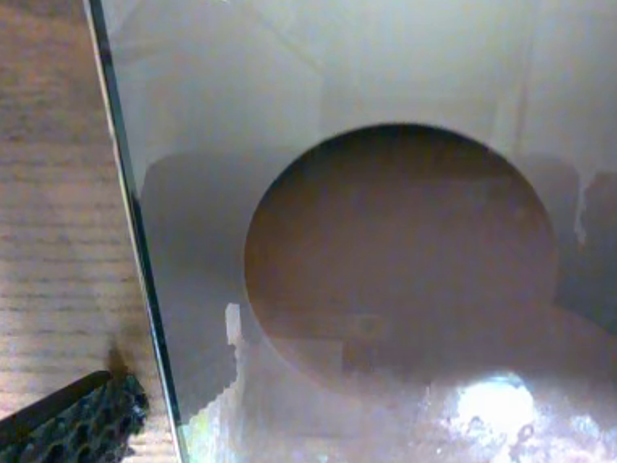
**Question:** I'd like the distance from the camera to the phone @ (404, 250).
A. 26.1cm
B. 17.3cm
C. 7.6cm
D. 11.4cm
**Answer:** C.

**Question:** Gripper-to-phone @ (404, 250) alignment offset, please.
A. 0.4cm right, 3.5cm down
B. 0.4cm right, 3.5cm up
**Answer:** B.

